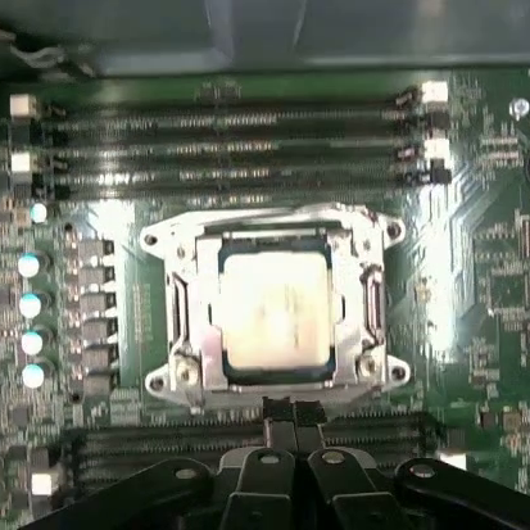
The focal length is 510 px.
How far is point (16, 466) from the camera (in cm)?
19.7
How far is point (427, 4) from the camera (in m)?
0.147
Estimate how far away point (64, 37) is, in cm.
16.9
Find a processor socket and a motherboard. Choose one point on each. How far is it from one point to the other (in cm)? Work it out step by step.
Processor socket: at (276, 291), depth ~ 19.2 cm
Motherboard: at (99, 266), depth ~ 19.3 cm
Gap across the image ~ 6.8 cm
Depth gap = 19.3 - 19.2 = 0.1 cm
Distance = sqrt(gap across the image**2 + depth gap**2) = sqrt(6.8**2 + 0.1**2) = 6.8 cm
